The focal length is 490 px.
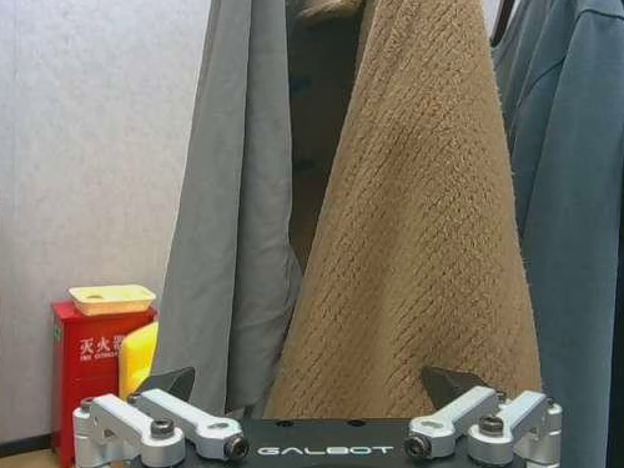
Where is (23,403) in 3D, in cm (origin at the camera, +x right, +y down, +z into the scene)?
(-110.5, 64.8, 177.5)

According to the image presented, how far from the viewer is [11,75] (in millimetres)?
1689

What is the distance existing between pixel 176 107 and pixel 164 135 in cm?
12.9

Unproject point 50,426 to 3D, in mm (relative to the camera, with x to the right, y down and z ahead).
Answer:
(-1025, 753, 1821)

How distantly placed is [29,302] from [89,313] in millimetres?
316

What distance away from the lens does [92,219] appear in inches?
74.75

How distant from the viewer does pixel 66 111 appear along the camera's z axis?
181.1 cm

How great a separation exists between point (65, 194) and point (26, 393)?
0.78m

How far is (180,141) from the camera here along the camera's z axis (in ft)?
6.87

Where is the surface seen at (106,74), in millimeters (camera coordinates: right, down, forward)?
(-792, -616, 1884)

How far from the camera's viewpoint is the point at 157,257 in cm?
207.1

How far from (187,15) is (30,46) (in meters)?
0.64

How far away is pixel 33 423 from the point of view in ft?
5.91

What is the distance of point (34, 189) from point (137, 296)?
54.8cm

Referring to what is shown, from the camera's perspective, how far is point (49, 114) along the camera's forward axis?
177.3 centimetres

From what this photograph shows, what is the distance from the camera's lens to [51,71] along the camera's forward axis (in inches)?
69.55

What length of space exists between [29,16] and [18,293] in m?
0.99

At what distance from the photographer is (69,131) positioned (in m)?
1.82
